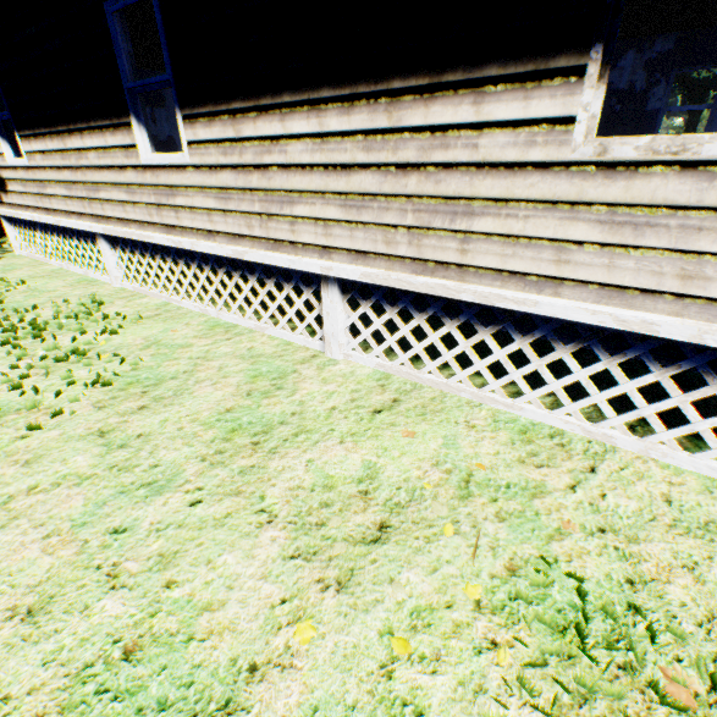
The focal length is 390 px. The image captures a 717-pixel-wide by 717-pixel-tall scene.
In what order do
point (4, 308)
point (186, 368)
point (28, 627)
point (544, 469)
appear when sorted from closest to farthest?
1. point (28, 627)
2. point (544, 469)
3. point (186, 368)
4. point (4, 308)

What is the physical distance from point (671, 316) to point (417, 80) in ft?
7.56

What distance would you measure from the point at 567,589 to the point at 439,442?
125 centimetres

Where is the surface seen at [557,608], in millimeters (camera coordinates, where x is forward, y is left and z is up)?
(1965, -988, -1243)

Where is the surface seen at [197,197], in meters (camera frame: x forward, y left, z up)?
(4.64, 1.93, 1.93)

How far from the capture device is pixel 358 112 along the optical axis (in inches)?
122

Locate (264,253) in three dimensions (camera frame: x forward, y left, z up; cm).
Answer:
(422, 102, 114)

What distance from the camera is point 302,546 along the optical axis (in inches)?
89.8

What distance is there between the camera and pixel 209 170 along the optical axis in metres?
4.34

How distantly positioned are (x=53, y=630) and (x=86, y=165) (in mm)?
6414

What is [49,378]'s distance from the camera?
4070mm

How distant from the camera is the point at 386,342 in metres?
3.94

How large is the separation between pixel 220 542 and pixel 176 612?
16.1 inches

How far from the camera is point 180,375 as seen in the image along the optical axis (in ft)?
13.4

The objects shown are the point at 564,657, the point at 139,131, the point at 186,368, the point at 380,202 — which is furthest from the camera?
the point at 139,131

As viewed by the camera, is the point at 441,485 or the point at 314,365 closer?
the point at 441,485

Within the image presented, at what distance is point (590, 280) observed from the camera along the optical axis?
8.61ft

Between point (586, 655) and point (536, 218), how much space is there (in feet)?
8.04

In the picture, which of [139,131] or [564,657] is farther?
[139,131]

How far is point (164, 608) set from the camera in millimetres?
1975

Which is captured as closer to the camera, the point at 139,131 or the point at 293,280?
the point at 293,280

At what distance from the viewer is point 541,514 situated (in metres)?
2.47

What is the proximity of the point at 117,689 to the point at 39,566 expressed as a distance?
952 millimetres
